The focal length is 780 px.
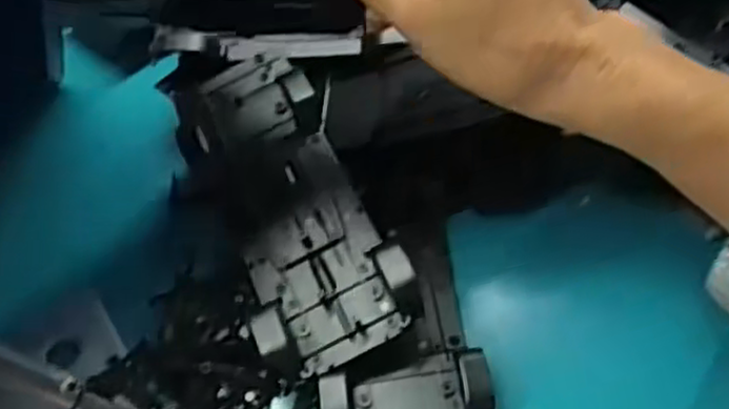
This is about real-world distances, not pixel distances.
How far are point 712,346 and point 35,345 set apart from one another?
33.9 cm

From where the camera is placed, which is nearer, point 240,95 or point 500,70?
point 500,70

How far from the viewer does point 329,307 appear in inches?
15.25

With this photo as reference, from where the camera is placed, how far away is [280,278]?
15.83 inches

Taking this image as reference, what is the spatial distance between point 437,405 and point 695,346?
0.426 ft

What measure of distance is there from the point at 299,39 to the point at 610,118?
0.774 ft

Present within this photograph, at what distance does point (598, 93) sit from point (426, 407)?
174 mm

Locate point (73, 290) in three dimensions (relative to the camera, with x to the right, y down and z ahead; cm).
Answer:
(-16.0, 4.7, 42.9)

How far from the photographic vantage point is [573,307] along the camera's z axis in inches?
16.78

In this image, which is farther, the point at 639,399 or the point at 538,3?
the point at 639,399

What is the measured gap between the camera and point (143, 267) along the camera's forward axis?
0.437 meters

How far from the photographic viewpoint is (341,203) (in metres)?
0.417

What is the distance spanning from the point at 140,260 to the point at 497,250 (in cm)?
20.4

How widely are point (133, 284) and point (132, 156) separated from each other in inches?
3.80

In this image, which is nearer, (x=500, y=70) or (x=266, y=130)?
(x=500, y=70)

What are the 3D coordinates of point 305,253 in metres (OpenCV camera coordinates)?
(-0.031, 0.026, 0.406)

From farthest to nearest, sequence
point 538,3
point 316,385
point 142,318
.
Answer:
1. point 142,318
2. point 316,385
3. point 538,3

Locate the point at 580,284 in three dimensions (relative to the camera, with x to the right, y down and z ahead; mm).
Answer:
(119, 44, 429)

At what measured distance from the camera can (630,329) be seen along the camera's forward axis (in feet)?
1.329

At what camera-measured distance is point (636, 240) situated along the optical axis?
415mm

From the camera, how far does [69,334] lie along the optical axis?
41.1 cm

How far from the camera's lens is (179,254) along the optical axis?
0.439 m

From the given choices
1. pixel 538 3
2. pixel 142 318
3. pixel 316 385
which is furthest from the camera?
pixel 142 318
